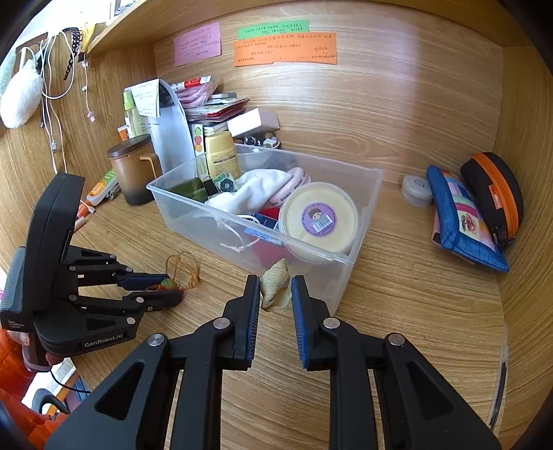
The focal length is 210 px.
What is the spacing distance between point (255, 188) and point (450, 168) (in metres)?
0.357

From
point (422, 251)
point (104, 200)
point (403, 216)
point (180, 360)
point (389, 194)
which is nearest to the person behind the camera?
point (180, 360)

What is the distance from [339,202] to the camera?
0.572 ft

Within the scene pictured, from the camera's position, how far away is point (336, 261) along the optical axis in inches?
5.37

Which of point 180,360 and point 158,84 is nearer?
point 180,360

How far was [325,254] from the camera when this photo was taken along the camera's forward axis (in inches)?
5.52

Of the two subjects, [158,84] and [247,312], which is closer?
[247,312]

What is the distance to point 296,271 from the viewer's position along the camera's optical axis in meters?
0.172

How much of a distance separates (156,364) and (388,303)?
20.6cm

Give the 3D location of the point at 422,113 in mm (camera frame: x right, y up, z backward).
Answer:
(254, 198, -257)

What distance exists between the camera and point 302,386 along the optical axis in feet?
0.439

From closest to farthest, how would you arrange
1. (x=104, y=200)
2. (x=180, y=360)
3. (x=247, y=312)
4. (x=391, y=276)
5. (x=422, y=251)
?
(x=180, y=360), (x=247, y=312), (x=391, y=276), (x=422, y=251), (x=104, y=200)

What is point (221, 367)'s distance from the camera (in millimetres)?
65

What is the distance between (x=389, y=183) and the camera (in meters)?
0.363

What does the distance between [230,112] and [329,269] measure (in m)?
0.353

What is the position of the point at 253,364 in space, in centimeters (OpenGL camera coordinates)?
(-1.6, -11.0, -15.1)

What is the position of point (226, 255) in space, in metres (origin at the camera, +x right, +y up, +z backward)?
(-0.052, -0.028, -0.232)

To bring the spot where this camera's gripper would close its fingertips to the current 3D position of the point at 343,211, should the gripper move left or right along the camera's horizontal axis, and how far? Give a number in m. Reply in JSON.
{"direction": "right", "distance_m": 0.057}

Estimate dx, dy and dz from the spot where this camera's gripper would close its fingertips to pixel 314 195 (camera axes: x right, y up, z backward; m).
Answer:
(0.034, 0.066, -0.051)

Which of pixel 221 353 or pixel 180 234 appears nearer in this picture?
pixel 221 353

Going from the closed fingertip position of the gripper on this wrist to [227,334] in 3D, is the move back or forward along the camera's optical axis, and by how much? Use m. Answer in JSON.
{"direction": "back", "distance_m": 0.055}

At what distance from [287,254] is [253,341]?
0.095 meters

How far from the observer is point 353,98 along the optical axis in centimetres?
30.3

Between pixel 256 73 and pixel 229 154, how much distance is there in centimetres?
21.1

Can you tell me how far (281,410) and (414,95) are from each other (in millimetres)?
445

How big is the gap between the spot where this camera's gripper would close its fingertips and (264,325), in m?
0.070

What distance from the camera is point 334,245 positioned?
16.6cm
